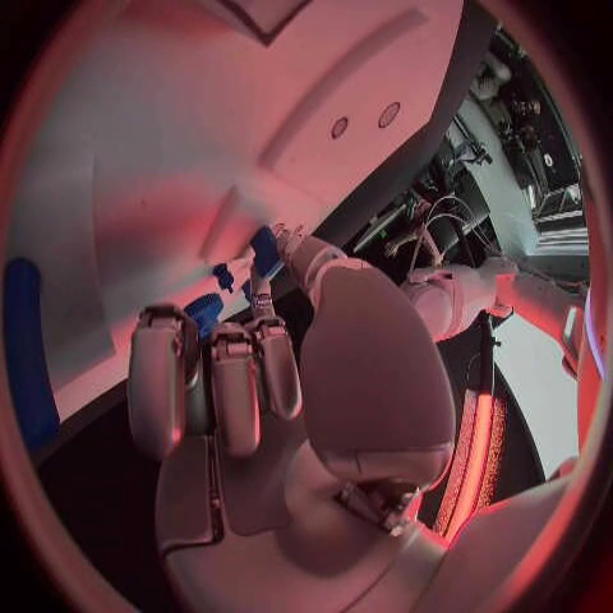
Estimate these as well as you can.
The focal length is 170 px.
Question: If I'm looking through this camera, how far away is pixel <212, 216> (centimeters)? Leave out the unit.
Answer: 8.3

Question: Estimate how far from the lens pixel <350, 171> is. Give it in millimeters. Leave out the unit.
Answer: 139

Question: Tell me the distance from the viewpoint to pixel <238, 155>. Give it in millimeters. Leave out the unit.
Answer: 62

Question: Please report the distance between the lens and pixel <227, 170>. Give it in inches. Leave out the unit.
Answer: 2.6

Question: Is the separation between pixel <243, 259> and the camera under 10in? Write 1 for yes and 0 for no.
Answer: 1

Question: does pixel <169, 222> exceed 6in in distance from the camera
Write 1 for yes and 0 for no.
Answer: 0

